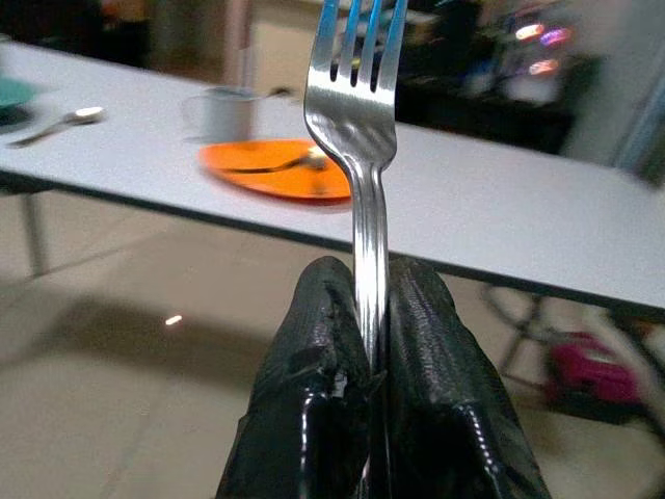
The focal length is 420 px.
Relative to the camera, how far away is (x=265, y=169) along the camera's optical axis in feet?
1.840

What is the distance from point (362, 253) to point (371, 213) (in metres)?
0.016

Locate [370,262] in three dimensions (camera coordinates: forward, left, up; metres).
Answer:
(0.091, -0.009, -0.004)

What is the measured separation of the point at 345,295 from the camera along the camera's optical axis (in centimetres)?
7.3

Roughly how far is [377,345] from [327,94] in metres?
0.077

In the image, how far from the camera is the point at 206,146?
1.852 ft

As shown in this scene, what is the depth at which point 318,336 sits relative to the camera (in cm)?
6.2

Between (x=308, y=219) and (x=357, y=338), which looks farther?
(x=308, y=219)

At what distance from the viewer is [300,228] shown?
0.439 metres

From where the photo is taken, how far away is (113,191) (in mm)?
438

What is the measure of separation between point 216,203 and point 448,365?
424 mm

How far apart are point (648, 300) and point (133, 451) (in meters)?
0.938

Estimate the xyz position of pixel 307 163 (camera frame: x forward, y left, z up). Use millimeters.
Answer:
(600, 34, 117)

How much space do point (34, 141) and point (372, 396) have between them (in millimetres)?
606

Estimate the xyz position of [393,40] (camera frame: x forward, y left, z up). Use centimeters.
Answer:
(12.9, -1.9, 6.3)

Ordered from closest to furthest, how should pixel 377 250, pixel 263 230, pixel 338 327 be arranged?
pixel 338 327, pixel 377 250, pixel 263 230

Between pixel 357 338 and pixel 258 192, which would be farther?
pixel 258 192

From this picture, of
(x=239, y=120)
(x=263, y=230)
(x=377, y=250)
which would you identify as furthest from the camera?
(x=239, y=120)

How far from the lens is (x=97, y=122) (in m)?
0.622

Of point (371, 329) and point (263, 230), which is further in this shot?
point (263, 230)

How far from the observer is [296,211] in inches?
18.54

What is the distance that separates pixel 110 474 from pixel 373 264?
3.213 feet

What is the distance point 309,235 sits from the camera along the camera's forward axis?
1.425 feet
